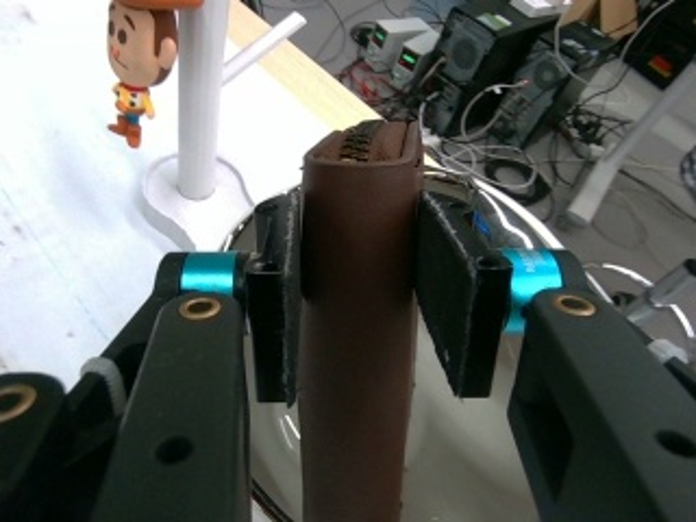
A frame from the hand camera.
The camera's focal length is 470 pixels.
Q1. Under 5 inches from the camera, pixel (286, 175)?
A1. no

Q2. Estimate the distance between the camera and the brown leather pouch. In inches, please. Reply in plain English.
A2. 4 inches from the camera.

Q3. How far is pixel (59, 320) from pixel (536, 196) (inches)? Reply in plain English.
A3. approx 59 inches

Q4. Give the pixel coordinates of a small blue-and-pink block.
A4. I don't see the small blue-and-pink block anywhere in the frame.

